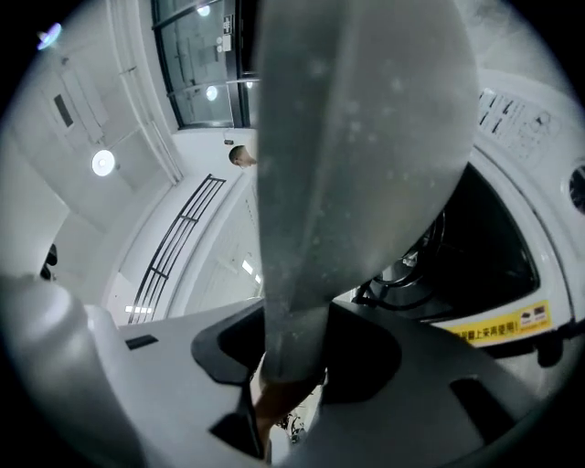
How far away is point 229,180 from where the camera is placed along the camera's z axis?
2.865 meters

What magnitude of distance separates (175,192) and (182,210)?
2.706 feet

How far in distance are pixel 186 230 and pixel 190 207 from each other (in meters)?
0.575

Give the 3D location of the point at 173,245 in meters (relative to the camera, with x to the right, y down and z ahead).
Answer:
(-2.389, 0.219, 2.176)

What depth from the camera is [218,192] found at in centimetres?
270.9

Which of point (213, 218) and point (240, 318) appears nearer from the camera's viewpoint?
point (240, 318)

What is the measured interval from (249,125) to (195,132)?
1175 millimetres

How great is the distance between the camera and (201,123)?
6.849ft

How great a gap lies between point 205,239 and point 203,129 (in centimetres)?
223.0

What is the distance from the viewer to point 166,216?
240.2cm

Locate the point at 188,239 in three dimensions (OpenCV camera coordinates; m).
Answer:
(-2.023, 0.092, 2.238)

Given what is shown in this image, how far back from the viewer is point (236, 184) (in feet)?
9.290

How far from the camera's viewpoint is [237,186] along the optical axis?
2.815 metres

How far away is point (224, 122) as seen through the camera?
208.6 cm

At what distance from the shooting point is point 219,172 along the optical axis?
9.351 ft

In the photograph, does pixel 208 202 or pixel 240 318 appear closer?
pixel 240 318

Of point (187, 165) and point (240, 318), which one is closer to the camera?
point (240, 318)

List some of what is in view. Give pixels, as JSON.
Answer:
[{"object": "yellow label", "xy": [495, 324]}]
